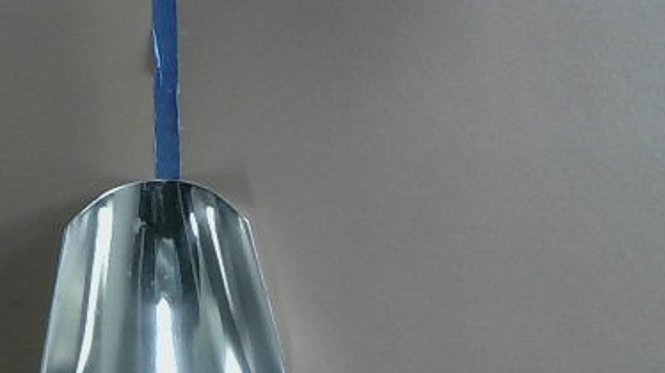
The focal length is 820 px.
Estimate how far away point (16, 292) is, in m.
0.330
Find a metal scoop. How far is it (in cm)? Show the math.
Position in the image: (164, 366)
Edge pixels: (45, 342), (280, 342)
Size in pixels = 280 - 45 = 235 px
True size ≈ 8.8 cm
Depth = focal length × true size / size in pixels = 820 × 8.8 / 235 = 30.7 cm
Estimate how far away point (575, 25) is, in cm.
33.3
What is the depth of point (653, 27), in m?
0.333
